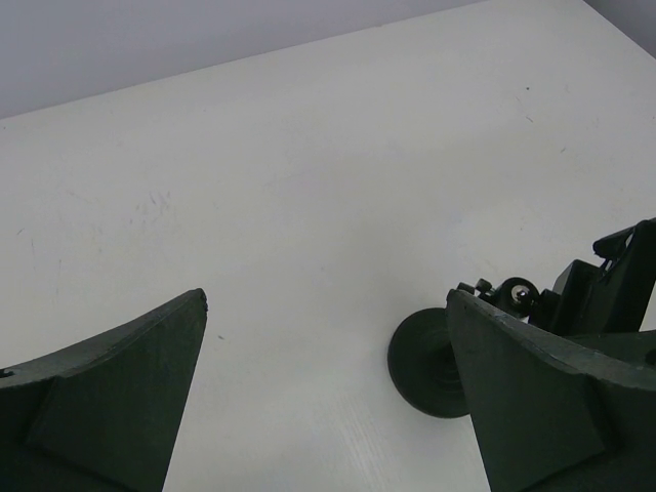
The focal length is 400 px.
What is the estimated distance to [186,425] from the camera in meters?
0.385

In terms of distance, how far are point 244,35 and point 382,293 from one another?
1.462 ft

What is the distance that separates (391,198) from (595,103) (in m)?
0.378

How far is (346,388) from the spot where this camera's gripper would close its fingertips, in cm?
28.3

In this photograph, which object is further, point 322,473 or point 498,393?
point 322,473

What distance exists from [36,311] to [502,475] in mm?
496

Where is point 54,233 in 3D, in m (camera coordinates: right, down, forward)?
(-0.334, -0.023, 0.481)

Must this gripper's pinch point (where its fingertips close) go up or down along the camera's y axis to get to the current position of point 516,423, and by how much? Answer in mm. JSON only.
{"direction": "down", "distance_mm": 23}

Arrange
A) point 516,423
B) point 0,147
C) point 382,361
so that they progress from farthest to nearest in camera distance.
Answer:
point 0,147, point 382,361, point 516,423

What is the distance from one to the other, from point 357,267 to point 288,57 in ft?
1.250

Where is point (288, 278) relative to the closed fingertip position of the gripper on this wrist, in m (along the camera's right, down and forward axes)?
(-0.046, 0.012, 0.311)

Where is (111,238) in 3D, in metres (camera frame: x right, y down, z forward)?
(-0.264, -0.017, 0.480)

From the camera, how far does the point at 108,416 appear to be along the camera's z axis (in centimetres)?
8.5

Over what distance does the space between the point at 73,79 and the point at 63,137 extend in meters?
0.085

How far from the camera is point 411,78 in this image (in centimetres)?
62.5

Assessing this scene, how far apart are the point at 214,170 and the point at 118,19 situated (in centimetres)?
23.2

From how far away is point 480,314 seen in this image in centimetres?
11.7

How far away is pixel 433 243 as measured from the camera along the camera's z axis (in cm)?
48.7

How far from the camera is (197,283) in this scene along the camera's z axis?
455 mm

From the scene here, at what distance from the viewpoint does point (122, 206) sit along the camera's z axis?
50.1 cm

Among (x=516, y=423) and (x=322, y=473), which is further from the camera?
(x=322, y=473)

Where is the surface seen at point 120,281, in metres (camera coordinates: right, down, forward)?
(-0.238, 0.033, 0.454)

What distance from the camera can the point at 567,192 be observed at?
52.9cm

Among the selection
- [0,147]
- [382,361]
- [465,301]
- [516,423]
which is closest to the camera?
[516,423]

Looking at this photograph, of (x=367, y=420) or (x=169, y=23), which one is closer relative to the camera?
(x=367, y=420)

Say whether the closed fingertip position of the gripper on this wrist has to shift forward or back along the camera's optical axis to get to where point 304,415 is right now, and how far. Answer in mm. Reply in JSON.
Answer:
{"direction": "forward", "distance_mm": 242}

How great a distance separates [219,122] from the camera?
571mm
